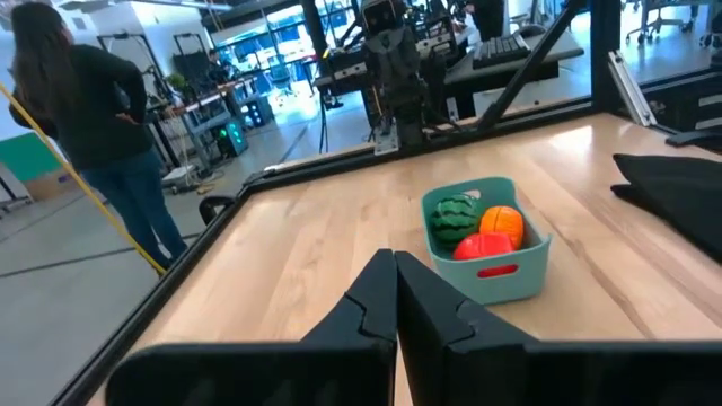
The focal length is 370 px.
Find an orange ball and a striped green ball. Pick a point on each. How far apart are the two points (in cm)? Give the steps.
Orange ball: at (502, 220), depth ≈ 35.5 cm
Striped green ball: at (455, 215), depth ≈ 38.0 cm
Gap in the image plane ≈ 4.0 cm
Depth gap = 38.0 - 35.5 = 2.5 cm
Total distance = √(gap in the image plane² + depth gap²) = √(4.0² + 2.5²) = 4.7 cm
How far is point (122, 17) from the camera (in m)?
4.334
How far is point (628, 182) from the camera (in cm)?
44.5
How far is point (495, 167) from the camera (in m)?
0.585
